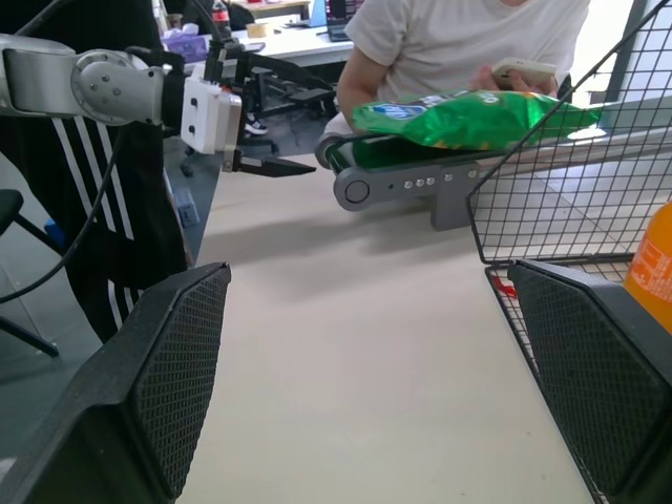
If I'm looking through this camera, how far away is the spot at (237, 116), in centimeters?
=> 31.3 centimeters
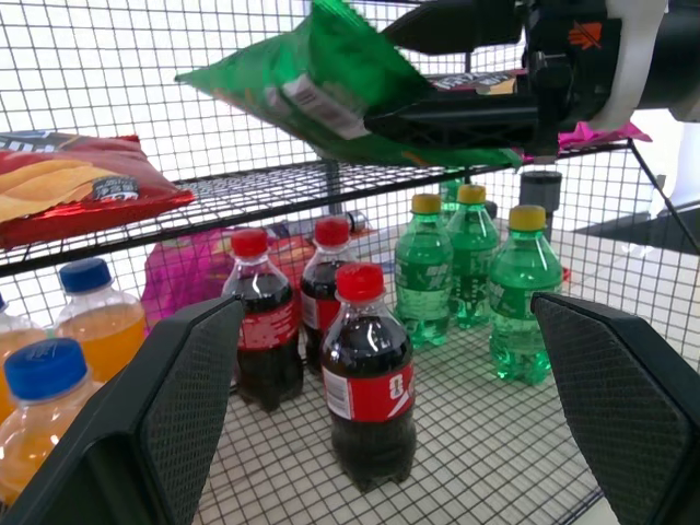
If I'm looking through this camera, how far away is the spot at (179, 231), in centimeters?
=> 18.4 centimeters
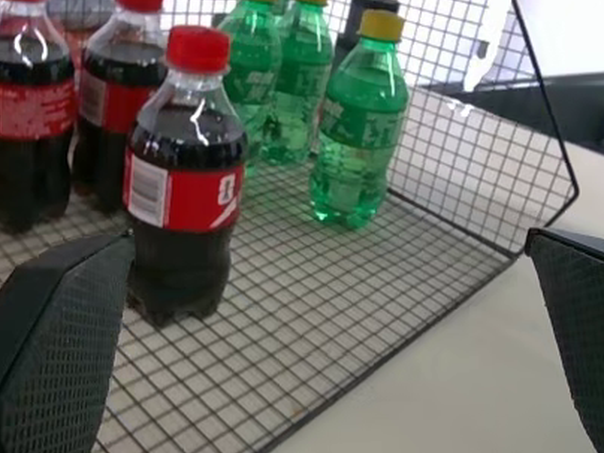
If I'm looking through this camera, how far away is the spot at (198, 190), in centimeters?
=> 27.5 centimeters
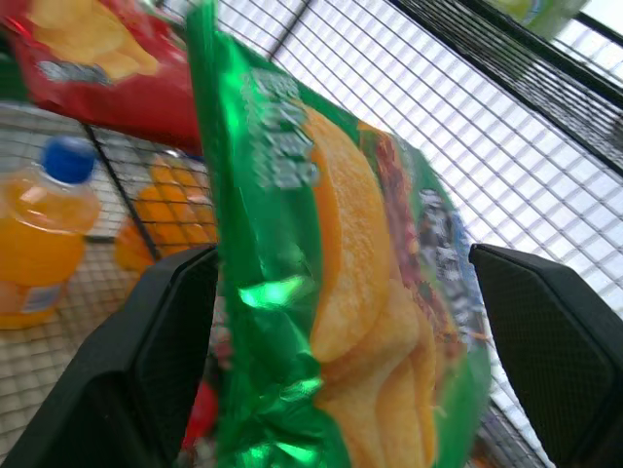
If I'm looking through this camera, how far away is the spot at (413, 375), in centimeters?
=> 9.8 centimeters
